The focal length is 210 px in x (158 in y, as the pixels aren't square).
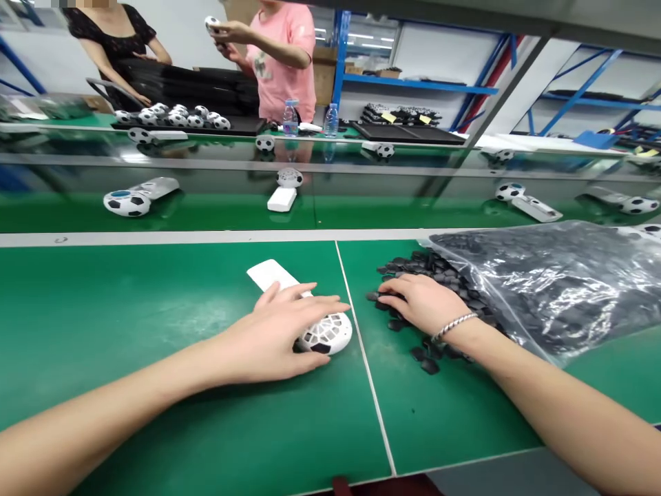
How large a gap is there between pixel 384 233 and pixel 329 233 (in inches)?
4.37

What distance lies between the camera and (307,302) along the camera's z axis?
0.230 metres

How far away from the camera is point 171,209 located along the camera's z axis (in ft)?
1.619

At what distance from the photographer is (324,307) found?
22.3 centimetres

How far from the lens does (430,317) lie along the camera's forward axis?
229mm

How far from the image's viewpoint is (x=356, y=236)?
41.3 centimetres

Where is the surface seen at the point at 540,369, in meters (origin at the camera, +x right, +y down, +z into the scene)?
(0.184, 0.142, 0.191)

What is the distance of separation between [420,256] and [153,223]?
0.543 meters

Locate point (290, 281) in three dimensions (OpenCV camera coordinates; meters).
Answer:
(-0.053, 0.058, 0.283)

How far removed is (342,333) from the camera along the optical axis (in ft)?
0.732

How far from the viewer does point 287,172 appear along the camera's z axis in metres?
0.511

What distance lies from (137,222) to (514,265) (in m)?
0.681

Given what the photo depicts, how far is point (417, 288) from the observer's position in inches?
9.74

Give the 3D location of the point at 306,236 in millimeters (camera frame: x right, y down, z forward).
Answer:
(-45, -28, 402)

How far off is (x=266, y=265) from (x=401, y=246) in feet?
0.793

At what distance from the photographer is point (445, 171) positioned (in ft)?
6.431
